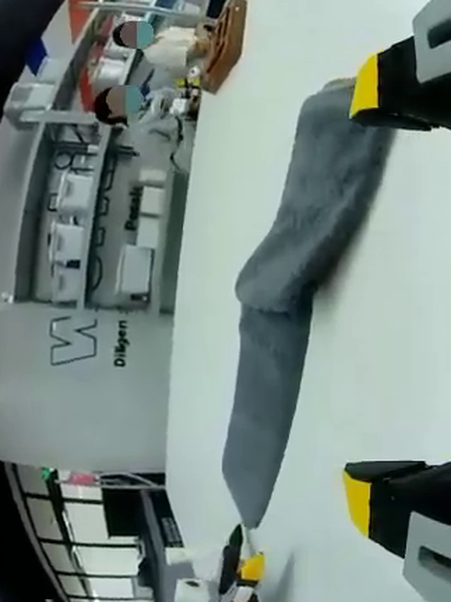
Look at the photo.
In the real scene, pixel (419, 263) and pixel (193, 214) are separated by 84.6 cm, point to point.
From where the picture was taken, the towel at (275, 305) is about 32.7 cm away.
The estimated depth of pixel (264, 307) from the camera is 35.3 cm.
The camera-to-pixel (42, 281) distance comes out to 232.9 cm.
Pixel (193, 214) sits 96.3 cm from the camera.
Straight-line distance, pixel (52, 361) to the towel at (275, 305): 273.8 cm.
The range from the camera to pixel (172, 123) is 127.4 cm.
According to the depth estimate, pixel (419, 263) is 20.4 cm from the camera.
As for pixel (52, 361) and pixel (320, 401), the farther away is pixel (52, 361).
